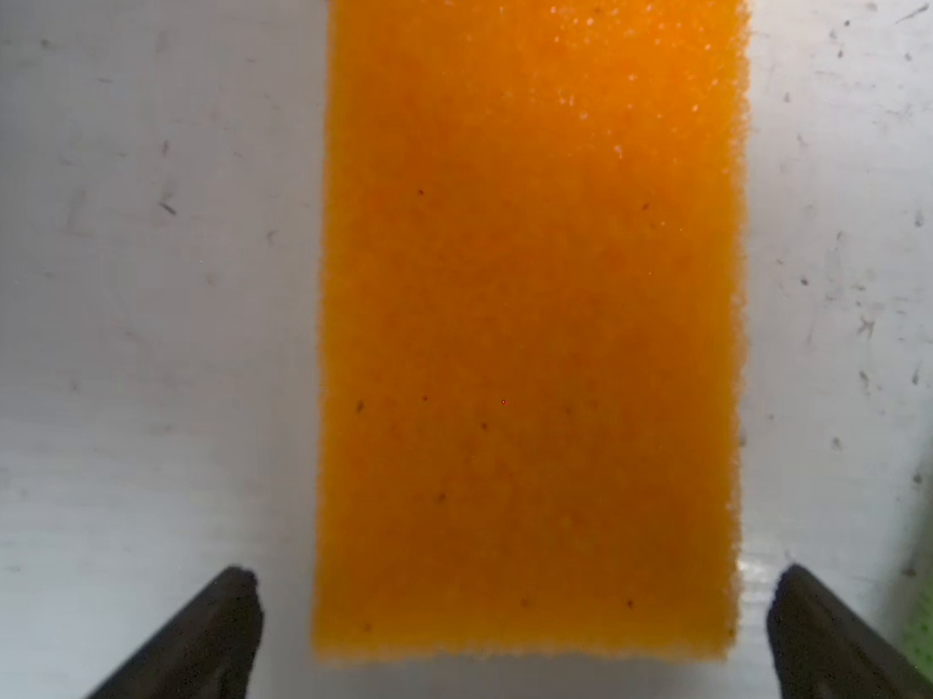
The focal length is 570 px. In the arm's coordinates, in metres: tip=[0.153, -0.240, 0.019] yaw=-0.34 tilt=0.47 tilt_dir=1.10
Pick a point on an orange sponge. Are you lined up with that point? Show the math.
Orange sponge: pixel (538, 26)
Spot straight below the gripper: (505, 596)
Error right in the picture: about 0.006 m
Error up in the picture: about 0.087 m
Picture right, in the arm's axes = (cos(yaw), sin(yaw)) = (cos(-0.34), sin(-0.34)) = (0.943, -0.333)
Picture up, in the arm's axes = (-sin(yaw), cos(yaw)) = (0.333, 0.943)
Move = error right * picture right + error up * picture up = 0.006 * (0.943, -0.333) + 0.087 * (0.333, 0.943) = (0.035, 0.080) m
Target = tip + move = (0.153, -0.240) + (0.035, 0.080) = (0.188, -0.160) m
Distance to move = sqrt(0.035^2 + 0.080^2) = 0.087 m
Lined up (within 0.02 m)? 0.087 >= 0.02, so no
